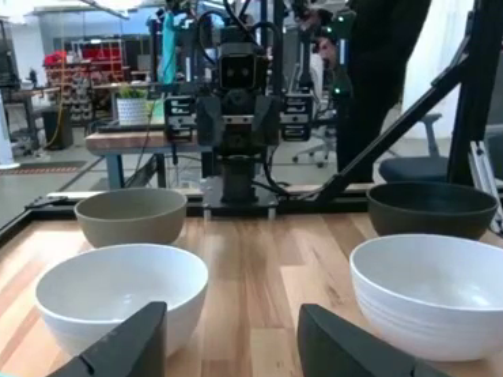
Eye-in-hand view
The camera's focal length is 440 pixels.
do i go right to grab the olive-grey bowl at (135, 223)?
No
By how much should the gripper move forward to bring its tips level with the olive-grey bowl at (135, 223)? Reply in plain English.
16.6 in more.
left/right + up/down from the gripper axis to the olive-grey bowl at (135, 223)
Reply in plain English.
It's 3.6 in to the left and 4.0 in down.
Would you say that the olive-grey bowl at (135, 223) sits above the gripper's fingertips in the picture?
Yes.
